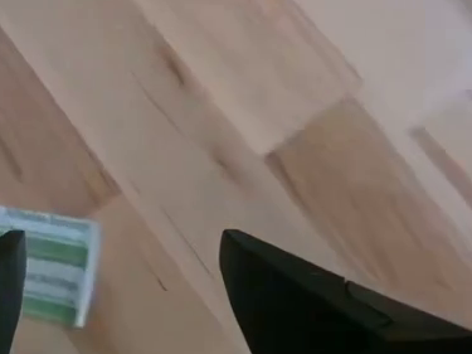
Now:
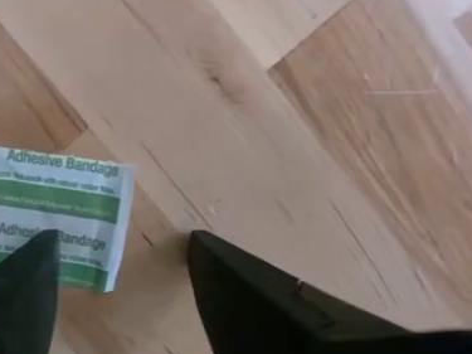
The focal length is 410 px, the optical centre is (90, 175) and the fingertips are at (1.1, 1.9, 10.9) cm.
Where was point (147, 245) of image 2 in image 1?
[161, 289]
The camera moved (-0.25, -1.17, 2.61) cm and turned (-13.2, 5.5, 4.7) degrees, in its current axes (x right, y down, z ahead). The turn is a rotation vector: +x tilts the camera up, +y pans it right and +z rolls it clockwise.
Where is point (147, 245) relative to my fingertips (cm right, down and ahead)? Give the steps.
In image 1: (161, 289)
Lens distortion: small
With the camera's turn undone = (161, 289) rotated by (13.2, -5.5, -4.7) degrees = (124, 187)
Shift in y = 187 - 245 = -58 px
Pixels from centre = 187 - 175 = 12 px
Depth = (focal length × move down - pixels from centre × move ahead) / shift = (410 × (-1.17) - 12 × 2.61) / (-58) = (-479.7 - 31.32) / (-58) = -511.02 / (-58) = 8.8 cm
Right of the camera = (x - centre x) × depth / focal length = (147 - 90) × 8.8 / 410 = 1.2 cm
Down from the camera = (y - centre y) × depth / focal length = (245 - 175) × 8.8 / 410 = 1.5 cm
Offset = (right, down, depth) - fingertips = (1.2, 1.5, 8.8) - (1.1, 1.9, 10.9) = (0.1, -0.4, -2.1) cm
Would the fingertips close on that exact spot? maybe
